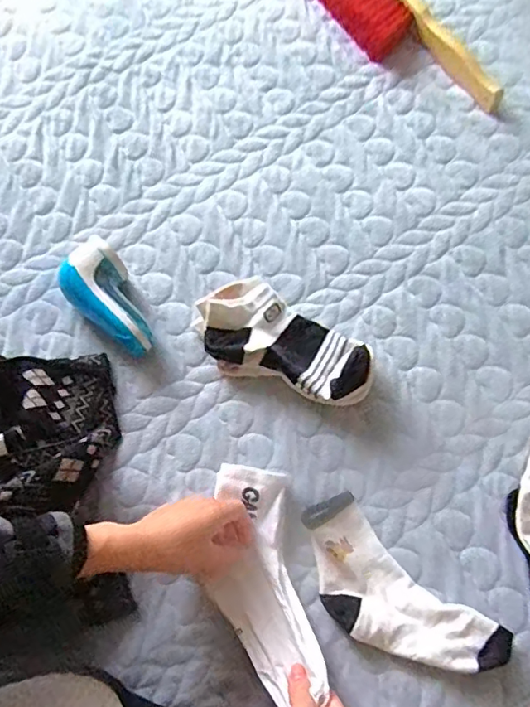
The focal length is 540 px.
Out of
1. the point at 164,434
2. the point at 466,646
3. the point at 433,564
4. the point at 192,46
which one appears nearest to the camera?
the point at 466,646

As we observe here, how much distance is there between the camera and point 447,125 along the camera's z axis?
74.3 centimetres

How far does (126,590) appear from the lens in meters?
0.483

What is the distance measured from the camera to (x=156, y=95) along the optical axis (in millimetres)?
764

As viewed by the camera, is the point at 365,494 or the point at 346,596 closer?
the point at 346,596

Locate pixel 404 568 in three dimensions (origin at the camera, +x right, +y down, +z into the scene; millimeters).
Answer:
(138, 212, 505)

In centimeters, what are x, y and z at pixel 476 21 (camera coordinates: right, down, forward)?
(27.6, -41.9, 81.3)

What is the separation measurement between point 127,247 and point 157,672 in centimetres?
46.9

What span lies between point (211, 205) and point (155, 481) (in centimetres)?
34.4

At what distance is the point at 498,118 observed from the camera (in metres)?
0.738

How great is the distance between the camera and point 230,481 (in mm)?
519

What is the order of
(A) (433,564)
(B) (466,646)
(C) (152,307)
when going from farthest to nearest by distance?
(C) (152,307) → (A) (433,564) → (B) (466,646)

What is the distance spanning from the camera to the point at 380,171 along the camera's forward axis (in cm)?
71.5

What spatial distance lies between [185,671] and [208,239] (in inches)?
18.65

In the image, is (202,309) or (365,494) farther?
(202,309)

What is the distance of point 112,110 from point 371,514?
0.590m

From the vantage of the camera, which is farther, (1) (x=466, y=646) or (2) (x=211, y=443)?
(2) (x=211, y=443)

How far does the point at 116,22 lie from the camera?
812 mm

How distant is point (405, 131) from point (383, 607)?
0.571m

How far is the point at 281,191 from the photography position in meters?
0.708

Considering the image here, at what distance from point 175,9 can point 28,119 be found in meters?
0.257

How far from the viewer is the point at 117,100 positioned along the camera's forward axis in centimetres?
75.5

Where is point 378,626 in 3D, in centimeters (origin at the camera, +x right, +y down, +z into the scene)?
(10.4, 25.1, 46.1)
